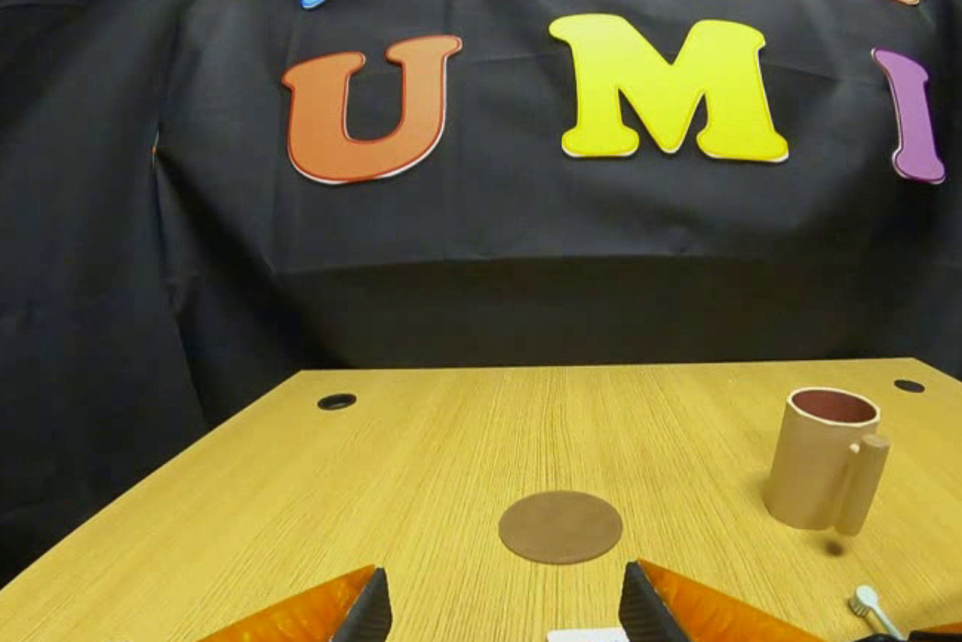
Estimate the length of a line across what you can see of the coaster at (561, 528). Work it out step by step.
Actual span: about 9.5 cm
Edge pixels: (497, 528), (623, 528)
Apparent span = 623 - 497 = 126 px
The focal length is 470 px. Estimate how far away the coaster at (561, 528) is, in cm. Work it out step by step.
Distance = focal length * actual span / apparent span = 470 * 9.5 / 126 = 35.4 cm
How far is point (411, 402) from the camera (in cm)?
60.4
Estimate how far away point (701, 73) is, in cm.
51.7
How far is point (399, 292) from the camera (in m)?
0.674
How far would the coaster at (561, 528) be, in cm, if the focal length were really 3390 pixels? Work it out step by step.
Distance = focal length * actual span / apparent span = 3390 * 9.5 / 126 = 255.6 cm
